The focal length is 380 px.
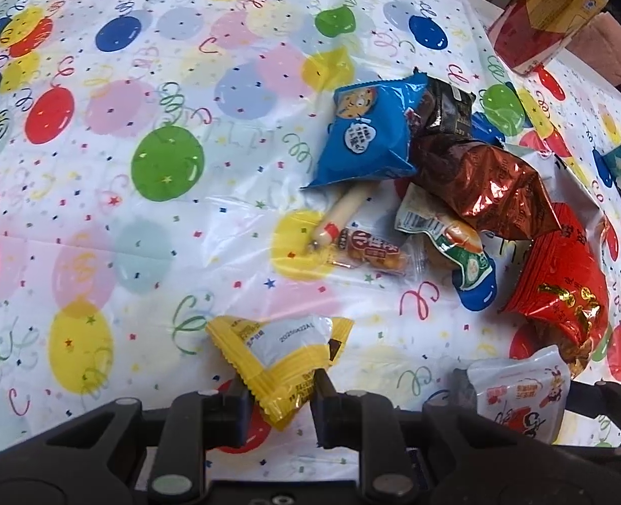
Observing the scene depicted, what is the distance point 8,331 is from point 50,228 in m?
0.066

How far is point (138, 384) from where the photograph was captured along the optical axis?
0.171 metres

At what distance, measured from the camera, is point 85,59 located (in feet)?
0.721

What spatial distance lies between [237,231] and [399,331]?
10.9 centimetres

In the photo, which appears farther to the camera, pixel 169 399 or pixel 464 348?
pixel 464 348

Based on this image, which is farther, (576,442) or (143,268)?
(576,442)

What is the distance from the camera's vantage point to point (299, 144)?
0.754ft

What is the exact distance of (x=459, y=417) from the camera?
8.6 centimetres

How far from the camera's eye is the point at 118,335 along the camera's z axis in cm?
17.6

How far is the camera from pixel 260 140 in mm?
225

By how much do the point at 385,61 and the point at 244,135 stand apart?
0.140 meters

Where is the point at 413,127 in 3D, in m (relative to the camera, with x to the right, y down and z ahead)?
(0.061, -0.075, 0.209)

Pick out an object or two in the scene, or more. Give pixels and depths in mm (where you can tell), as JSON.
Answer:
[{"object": "yellow snack packet", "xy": [280, 352], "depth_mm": 135}, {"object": "balloon-print tabletop", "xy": [101, 158], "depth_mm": 201}, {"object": "red-and-yellow bottle", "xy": [549, 12]}]

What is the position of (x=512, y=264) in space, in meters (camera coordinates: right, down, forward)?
(0.146, 0.005, 0.244)

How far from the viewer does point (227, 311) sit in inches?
7.55

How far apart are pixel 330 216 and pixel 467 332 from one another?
4.46 inches

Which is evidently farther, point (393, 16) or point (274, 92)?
point (393, 16)

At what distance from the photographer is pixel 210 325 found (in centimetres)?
15.4
